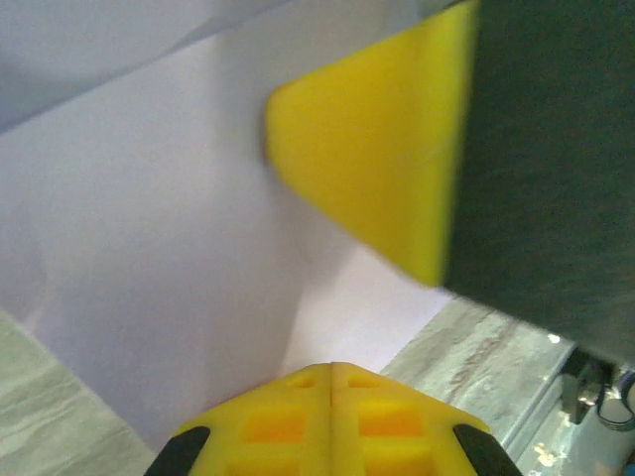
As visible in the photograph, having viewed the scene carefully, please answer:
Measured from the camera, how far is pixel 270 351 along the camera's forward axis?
0.091 m

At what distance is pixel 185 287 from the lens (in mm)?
74

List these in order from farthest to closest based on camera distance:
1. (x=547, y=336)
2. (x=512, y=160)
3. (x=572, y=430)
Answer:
(x=572, y=430) → (x=547, y=336) → (x=512, y=160)

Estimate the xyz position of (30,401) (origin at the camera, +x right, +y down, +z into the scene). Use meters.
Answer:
(-0.048, 0.026, 0.063)

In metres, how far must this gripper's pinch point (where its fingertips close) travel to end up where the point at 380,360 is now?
0.031

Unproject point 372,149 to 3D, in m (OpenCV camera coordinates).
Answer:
(0.007, -0.012, 0.052)

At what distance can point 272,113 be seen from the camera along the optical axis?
0.225 ft

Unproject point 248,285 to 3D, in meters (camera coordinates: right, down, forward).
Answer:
(-0.016, 0.010, 0.082)

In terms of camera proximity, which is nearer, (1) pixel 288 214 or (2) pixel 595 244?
(2) pixel 595 244

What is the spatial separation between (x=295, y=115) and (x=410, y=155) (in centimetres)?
2.4

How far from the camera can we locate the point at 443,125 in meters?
0.045

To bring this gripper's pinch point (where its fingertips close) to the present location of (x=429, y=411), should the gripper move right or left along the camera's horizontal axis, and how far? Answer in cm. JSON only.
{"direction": "right", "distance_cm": 1.7}

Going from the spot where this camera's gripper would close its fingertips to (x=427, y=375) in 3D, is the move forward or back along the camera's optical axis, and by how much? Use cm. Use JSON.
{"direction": "forward", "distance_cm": 4.7}

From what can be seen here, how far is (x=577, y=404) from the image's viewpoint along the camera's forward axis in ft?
0.872

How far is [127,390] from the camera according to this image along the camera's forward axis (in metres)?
0.072

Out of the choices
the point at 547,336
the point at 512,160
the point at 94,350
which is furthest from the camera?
the point at 547,336

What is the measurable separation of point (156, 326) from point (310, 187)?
3.9 cm

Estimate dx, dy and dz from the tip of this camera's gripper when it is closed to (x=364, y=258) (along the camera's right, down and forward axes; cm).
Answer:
(1.0, -3.0, 0.9)

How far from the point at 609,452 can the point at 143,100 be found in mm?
587

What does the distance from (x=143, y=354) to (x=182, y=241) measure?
2.3 cm

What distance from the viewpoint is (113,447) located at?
0.074 meters

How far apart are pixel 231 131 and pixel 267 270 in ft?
0.098

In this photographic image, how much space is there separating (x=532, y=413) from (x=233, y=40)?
0.259 metres

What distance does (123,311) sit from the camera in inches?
2.67

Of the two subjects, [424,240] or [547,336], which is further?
[547,336]

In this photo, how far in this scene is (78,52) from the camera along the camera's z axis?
54mm

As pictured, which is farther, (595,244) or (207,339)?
(207,339)
